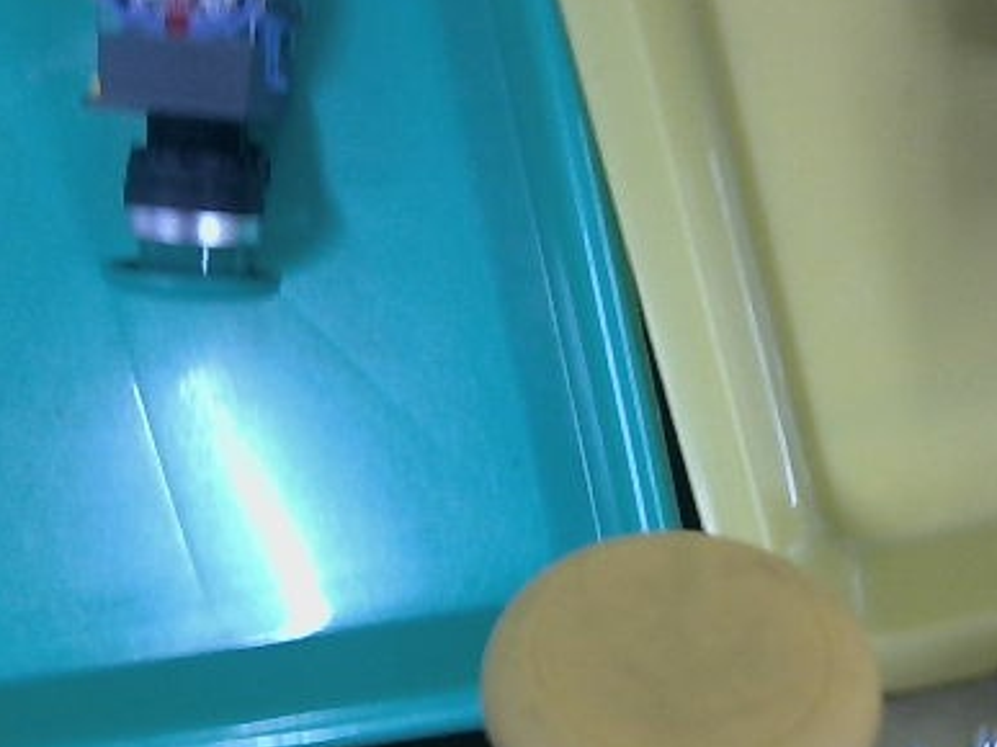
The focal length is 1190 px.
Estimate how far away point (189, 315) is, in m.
0.290
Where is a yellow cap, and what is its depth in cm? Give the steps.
Pixel: (678, 689)
Endpoints: (483, 691), (879, 691)
Size in pixels = 879 − 483 = 396 px
True size ≈ 4.2 cm
Depth = focal length × true size ÷ size in pixels = 1190 × 4.2 ÷ 396 = 12.6 cm
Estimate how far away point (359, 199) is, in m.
0.278
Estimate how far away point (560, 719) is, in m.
0.122
